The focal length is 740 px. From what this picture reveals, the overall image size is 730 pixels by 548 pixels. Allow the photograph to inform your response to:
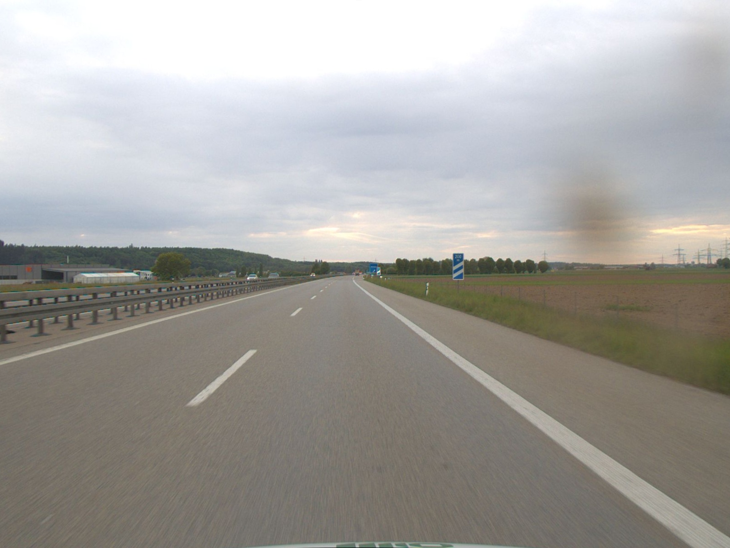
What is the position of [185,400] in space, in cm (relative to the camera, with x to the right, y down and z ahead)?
(-219, 147, 896)

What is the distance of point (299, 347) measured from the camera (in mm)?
15504

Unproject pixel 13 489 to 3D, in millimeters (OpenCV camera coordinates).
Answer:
(-2488, 1451, 5192)

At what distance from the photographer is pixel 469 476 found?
5748 millimetres

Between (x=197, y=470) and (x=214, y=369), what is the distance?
6.18 m

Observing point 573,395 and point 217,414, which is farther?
point 573,395

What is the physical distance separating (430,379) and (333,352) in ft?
12.7

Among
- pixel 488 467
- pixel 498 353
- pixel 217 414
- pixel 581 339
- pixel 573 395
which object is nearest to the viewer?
pixel 488 467

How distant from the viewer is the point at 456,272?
144 ft

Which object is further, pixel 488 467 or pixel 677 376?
pixel 677 376

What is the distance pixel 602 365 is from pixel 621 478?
7660 millimetres

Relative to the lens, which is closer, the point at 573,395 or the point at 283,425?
the point at 283,425

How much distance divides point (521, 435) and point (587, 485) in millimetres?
1768

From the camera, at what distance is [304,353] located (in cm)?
1440

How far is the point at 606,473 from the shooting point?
578 centimetres

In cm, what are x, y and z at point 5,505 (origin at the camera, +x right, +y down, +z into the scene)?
(-238, 146, 486)

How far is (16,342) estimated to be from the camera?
16.4 m

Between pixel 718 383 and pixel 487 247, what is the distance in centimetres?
3358

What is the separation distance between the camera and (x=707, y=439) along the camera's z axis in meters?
7.16

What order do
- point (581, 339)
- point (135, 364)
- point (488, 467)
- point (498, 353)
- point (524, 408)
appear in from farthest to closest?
1. point (581, 339)
2. point (498, 353)
3. point (135, 364)
4. point (524, 408)
5. point (488, 467)

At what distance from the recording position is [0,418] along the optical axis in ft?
24.8

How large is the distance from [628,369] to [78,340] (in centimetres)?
1157

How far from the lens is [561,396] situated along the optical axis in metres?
9.49
